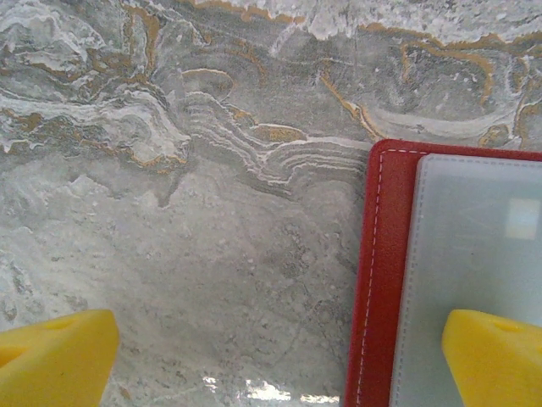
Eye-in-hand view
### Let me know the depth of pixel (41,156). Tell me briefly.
About 10.8 cm.

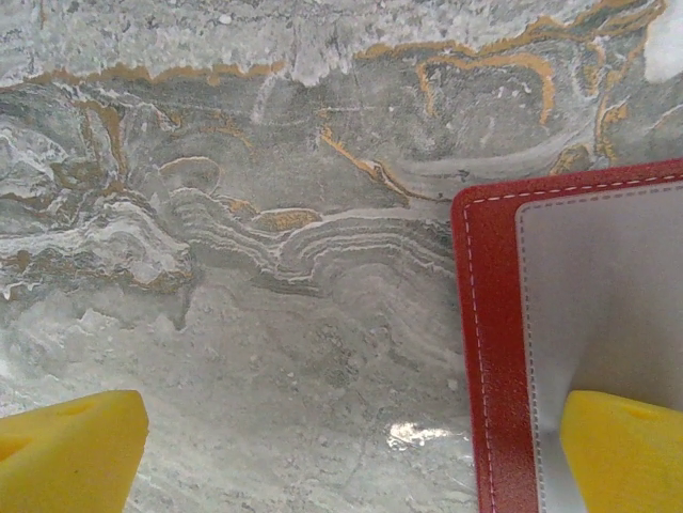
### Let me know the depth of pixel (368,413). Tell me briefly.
About 10.7 cm.

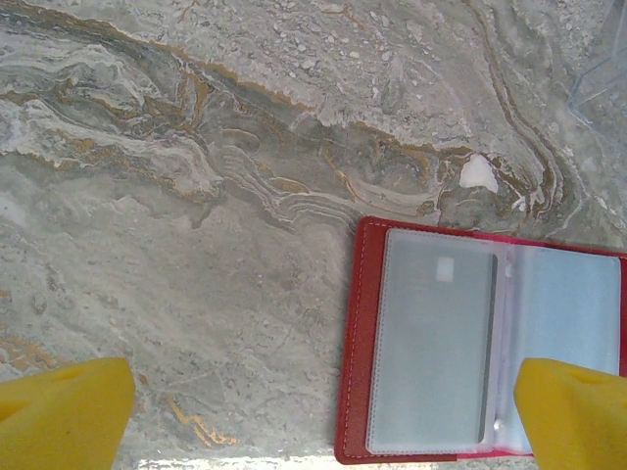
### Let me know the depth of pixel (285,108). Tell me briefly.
About 16.7 cm.

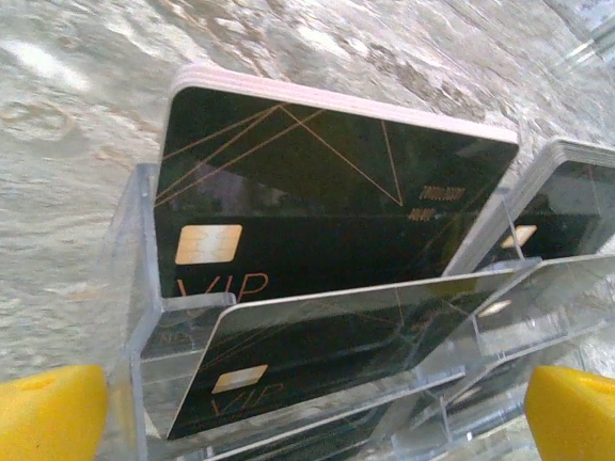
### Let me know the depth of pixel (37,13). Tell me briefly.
About 16.9 cm.

